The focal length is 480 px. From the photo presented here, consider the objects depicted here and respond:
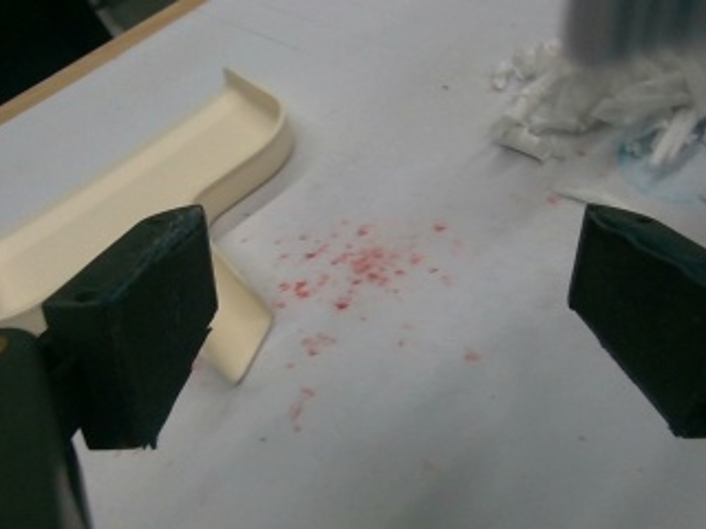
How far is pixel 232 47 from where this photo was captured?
345 mm

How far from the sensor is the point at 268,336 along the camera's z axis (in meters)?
0.184

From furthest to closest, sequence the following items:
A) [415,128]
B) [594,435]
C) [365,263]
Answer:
[415,128] → [365,263] → [594,435]

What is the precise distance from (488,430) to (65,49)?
70.38 inches

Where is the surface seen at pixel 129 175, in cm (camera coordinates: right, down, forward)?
(-12.6, -5.1, 27.4)

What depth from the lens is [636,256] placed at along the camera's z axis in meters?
0.078

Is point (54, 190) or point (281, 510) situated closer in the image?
point (281, 510)

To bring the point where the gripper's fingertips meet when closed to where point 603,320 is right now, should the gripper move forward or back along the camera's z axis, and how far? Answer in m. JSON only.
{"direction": "back", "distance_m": 0.020}

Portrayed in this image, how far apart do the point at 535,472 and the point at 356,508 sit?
0.052 m

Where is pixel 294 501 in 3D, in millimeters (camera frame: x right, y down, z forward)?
(-18, 72, 144)

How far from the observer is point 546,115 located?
0.216 meters

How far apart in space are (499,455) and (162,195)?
8.13 inches

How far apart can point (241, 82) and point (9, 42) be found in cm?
158.6

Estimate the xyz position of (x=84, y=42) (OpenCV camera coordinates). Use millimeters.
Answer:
(-831, -689, 1504)

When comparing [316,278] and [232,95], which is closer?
[316,278]

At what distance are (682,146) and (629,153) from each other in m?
0.020

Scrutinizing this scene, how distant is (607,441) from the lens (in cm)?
13.1

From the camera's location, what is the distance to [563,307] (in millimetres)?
159

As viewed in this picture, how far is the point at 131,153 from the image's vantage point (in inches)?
11.31

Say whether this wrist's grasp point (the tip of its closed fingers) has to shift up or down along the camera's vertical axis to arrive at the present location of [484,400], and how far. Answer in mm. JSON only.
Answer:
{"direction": "down", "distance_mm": 47}

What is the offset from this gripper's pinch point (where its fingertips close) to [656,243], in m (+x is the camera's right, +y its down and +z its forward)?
(0.042, 0.001, -0.030)

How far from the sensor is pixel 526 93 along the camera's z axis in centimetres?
22.7

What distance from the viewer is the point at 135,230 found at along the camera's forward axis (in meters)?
0.092

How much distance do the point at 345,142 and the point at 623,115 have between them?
0.128 m

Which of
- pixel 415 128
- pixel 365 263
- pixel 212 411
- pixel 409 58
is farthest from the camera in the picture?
pixel 409 58

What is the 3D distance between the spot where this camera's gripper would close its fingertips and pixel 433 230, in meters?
0.090

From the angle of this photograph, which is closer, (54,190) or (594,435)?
(594,435)
